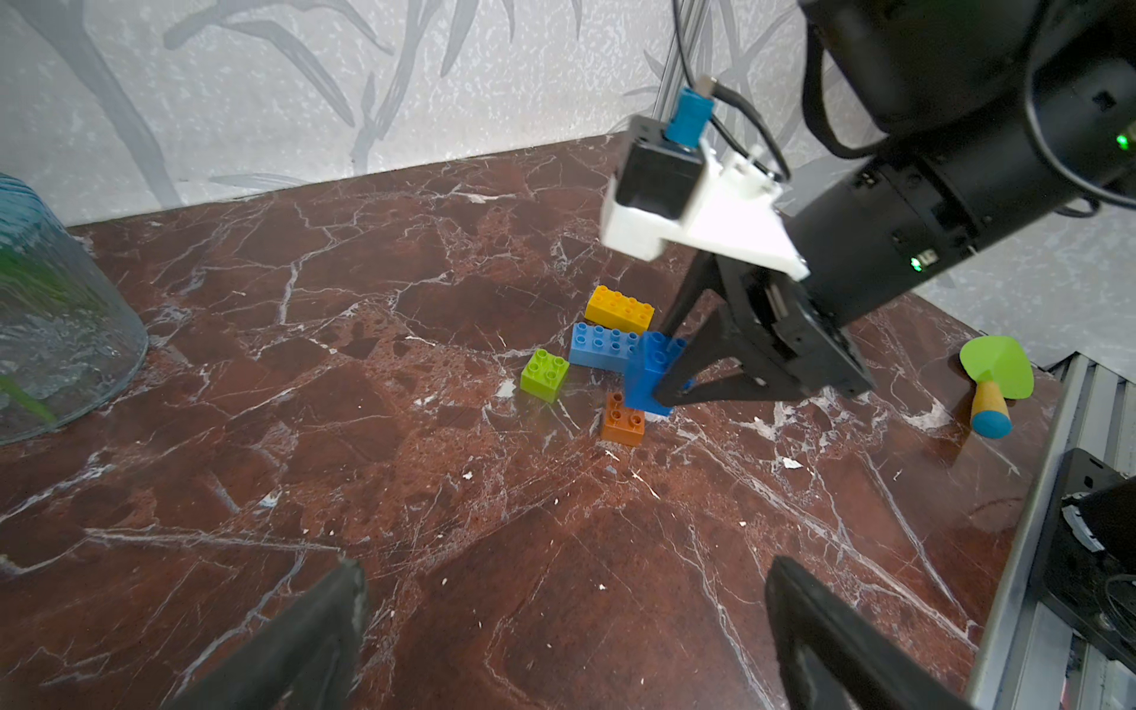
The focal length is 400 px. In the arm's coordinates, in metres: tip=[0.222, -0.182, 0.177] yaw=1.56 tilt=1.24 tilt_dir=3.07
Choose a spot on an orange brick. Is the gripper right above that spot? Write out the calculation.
Orange brick: at (621, 430)
Going straight down, the gripper lands at: (517, 681)
Error right in the image ≈ 0.068 m
Error up in the image ≈ 0.145 m
Image right, in the arm's axes = (cos(yaw), sin(yaw)) = (cos(1.56), sin(1.56)) = (0.011, 1.000)
Image up, in the arm's axes = (-sin(yaw), cos(yaw)) = (-1.000, 0.011)
Move = error right × image right + error up × image up = 0.068 × (0.011, 1.000) + 0.145 × (-1.000, 0.011) = (-0.144, 0.070) m
New position = tip + move = (0.222, -0.182) + (-0.144, 0.070) = (0.078, -0.112) m
Length of the move = √((-0.144)² + 0.070²) = 0.160 m
Lined up (within 0.02 m)? 0.160 ≥ 0.02, so no
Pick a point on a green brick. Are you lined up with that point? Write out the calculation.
Green brick: at (542, 378)
Going straight down, the gripper lands at: (517, 681)
Error right in the image ≈ 0.004 m
Error up in the image ≈ 0.183 m
Image right, in the arm's axes = (cos(yaw), sin(yaw)) = (cos(1.56), sin(1.56)) = (0.011, 1.000)
Image up, in the arm's axes = (-sin(yaw), cos(yaw)) = (-1.000, 0.011)
Move = error right × image right + error up × image up = 0.004 × (0.011, 1.000) + 0.183 × (-1.000, 0.011) = (-0.183, 0.006) m
New position = tip + move = (0.222, -0.182) + (-0.183, 0.006) = (0.039, -0.176) m
Length of the move = √((-0.183)² + 0.006²) = 0.183 m
Lined up (within 0.02 m)? 0.183 ≥ 0.02, so no
